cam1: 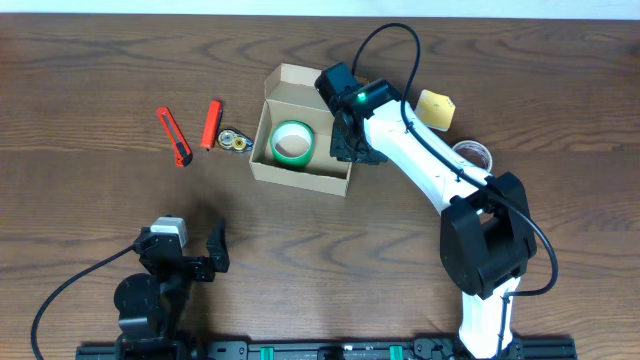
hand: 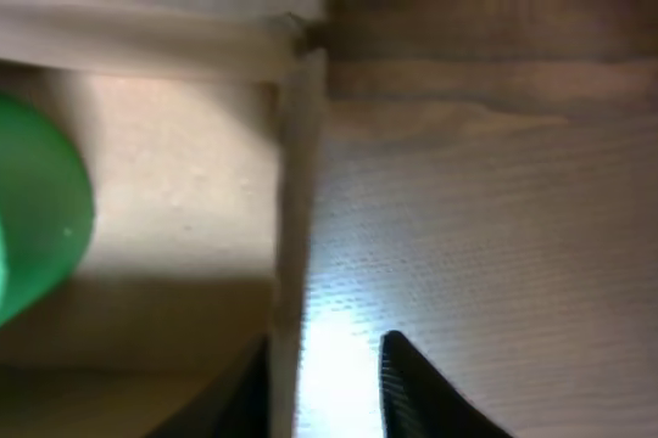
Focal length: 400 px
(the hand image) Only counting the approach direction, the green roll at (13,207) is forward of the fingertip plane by 3.8 cm.
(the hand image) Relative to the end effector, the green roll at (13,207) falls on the left.
